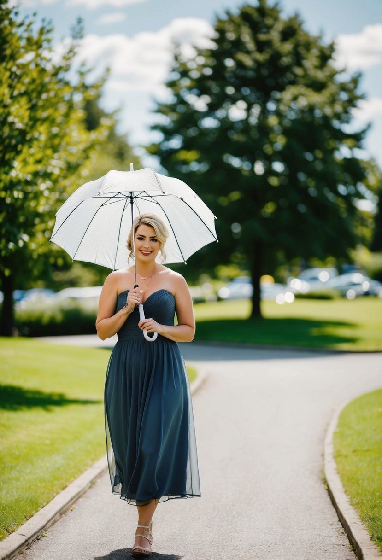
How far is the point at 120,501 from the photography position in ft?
19.5

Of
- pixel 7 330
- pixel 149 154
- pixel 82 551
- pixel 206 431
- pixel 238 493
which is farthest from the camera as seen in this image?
pixel 149 154

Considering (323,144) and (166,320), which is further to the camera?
(323,144)

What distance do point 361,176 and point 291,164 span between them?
3.68 metres

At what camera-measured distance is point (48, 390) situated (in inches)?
457

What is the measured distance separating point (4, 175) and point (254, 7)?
73.4ft

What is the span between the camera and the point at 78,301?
28422 millimetres

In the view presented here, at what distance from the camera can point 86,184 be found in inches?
198

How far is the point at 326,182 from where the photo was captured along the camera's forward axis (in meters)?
25.4

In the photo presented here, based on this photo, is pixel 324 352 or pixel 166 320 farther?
pixel 324 352

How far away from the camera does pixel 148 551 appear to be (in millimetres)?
4355

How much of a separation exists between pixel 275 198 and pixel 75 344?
32.3ft

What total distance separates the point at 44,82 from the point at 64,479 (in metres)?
7.45

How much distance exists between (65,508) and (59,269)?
136ft

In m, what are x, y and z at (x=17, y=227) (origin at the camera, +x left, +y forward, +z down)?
(2.74, 9.77, -0.83)

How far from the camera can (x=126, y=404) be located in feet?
15.2

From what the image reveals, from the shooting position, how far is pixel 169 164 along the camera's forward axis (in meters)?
26.4

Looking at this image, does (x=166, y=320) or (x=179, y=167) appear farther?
(x=179, y=167)

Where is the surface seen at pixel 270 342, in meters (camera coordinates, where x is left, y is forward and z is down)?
(-2.67, 20.70, 2.09)

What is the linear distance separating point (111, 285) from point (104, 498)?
2407 millimetres

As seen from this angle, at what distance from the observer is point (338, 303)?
122 feet

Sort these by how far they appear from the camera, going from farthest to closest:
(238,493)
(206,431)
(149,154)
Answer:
1. (149,154)
2. (206,431)
3. (238,493)

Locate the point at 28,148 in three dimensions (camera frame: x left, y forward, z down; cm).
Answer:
(257, 980, -209)
